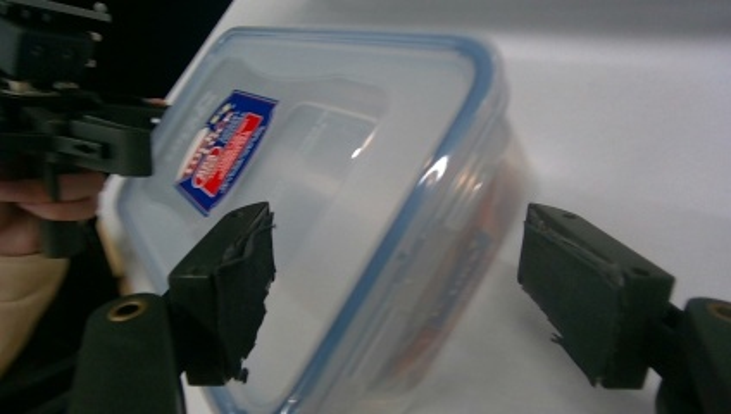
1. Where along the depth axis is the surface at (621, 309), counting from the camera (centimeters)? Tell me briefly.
The surface at (621, 309) has a depth from the camera of 6.6 centimeters.
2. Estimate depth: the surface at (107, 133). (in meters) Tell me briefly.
The estimated depth of the surface at (107, 133) from the camera is 0.187 meters.
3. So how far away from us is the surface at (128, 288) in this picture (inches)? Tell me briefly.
Looking through the camera, the surface at (128, 288) is about 12.4 inches away.
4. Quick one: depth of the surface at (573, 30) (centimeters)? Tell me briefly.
Along the camera's viewing axis, the surface at (573, 30) is 16.3 centimeters out.
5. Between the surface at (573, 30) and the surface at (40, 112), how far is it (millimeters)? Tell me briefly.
Taking depth into account, the surface at (40, 112) and the surface at (573, 30) are 273 millimeters apart.
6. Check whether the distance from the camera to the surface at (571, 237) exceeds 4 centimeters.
yes
